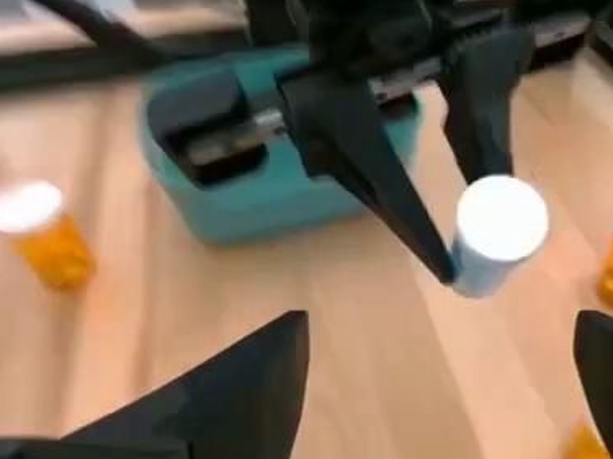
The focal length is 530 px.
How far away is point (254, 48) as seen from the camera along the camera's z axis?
0.616 m

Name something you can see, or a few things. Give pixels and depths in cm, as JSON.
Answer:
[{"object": "white cap", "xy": [499, 222], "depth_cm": 14.8}]

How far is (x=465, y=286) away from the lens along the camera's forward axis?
7.22 inches

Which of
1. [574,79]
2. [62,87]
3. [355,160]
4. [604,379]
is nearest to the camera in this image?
[604,379]

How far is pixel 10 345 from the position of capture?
38.5cm

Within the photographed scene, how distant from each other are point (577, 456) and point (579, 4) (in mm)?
229

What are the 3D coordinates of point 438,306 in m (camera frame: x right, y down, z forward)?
(0.093, 0.054, 0.360)

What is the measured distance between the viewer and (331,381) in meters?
0.332

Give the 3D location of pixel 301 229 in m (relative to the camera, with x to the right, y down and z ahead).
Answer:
(-0.002, 0.000, 0.428)

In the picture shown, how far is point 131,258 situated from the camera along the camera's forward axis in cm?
42.8

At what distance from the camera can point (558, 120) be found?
0.494m

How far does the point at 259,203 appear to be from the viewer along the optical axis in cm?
38.4

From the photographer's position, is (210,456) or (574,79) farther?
(574,79)

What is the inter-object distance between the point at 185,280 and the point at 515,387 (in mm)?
243

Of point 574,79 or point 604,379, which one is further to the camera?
point 574,79

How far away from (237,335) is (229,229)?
80 millimetres

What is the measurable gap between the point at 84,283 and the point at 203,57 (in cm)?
29.9

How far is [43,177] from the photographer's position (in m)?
0.512
